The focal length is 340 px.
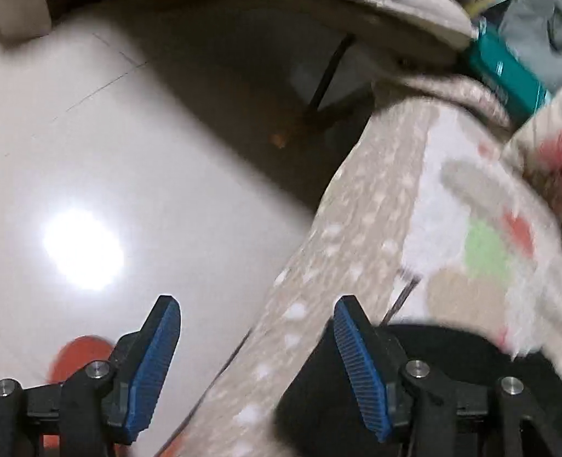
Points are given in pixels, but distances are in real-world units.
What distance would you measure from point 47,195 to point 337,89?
0.77m

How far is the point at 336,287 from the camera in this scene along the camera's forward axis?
27.3 centimetres

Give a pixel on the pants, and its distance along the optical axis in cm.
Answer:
(342, 448), 17.9 cm

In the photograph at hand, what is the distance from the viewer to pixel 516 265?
0.35m

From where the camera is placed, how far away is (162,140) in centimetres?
63.1

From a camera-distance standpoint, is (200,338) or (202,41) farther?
(202,41)

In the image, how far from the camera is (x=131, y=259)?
0.52 meters

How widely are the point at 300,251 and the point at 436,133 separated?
244 millimetres

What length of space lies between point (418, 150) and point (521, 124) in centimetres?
27.3

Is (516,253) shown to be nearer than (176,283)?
Yes

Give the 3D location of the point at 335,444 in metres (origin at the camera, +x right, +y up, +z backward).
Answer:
(0.037, -0.138, -0.182)

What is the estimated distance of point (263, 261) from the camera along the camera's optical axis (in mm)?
620

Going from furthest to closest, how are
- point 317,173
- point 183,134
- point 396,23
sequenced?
point 317,173
point 183,134
point 396,23

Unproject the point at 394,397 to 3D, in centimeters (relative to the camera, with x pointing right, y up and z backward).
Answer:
(2.7, -4.0, -7.0)

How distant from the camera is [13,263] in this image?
41.8 cm

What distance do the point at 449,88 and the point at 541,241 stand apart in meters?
0.27

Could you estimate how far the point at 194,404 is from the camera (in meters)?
0.46

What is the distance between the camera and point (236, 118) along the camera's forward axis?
2.409 ft
